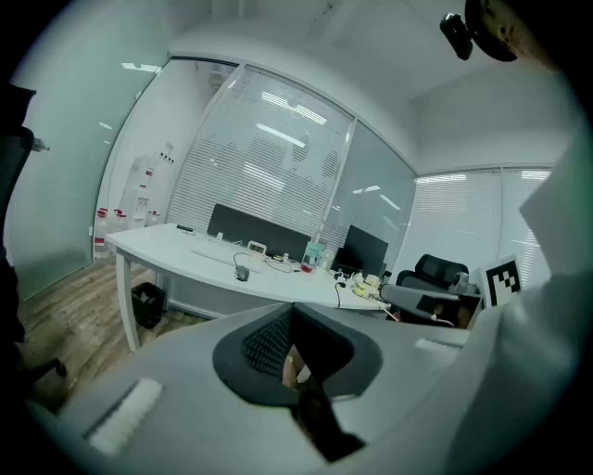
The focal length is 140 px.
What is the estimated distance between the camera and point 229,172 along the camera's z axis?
0.976m

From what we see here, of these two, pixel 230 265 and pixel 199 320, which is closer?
pixel 230 265

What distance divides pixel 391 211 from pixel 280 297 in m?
1.688

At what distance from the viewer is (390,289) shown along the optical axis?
0.136 m

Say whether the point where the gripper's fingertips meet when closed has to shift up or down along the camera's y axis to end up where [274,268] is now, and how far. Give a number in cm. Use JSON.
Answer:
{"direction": "down", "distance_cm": 14.7}

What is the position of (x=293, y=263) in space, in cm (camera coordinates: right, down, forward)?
(-1.9, 22.2, 111.4)

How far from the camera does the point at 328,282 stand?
3.125 feet

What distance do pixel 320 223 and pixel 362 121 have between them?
128.7 cm

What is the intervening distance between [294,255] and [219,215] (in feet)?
2.202

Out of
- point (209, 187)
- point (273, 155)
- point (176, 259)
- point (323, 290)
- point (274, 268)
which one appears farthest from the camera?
point (273, 155)

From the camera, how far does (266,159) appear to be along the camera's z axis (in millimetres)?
1050

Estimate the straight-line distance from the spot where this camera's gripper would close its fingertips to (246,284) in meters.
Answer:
0.492

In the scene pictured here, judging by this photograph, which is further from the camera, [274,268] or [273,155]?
[273,155]

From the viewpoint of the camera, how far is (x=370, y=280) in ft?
4.316

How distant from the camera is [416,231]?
1.548 metres

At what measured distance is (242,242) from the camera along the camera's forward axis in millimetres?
1029

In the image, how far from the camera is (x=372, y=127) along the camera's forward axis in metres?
1.274

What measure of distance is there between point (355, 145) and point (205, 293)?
81.67 inches

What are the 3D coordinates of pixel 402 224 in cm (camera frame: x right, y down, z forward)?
(145.0, -15.6, 162.6)

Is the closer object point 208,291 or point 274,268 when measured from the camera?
point 274,268

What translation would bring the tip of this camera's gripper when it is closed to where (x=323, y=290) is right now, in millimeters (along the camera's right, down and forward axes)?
(153, 258, 651)

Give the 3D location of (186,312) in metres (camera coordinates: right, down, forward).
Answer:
(-1.003, 0.699, 1.003)

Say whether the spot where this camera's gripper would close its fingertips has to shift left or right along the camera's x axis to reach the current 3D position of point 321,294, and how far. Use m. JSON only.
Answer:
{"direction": "right", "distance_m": 0.131}

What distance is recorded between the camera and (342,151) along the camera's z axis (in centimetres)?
124.9

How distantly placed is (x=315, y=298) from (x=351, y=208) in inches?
40.39

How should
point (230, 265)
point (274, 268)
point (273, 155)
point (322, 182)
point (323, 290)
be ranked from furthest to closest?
point (322, 182) → point (273, 155) → point (274, 268) → point (323, 290) → point (230, 265)

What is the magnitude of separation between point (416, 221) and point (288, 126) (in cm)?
196.6
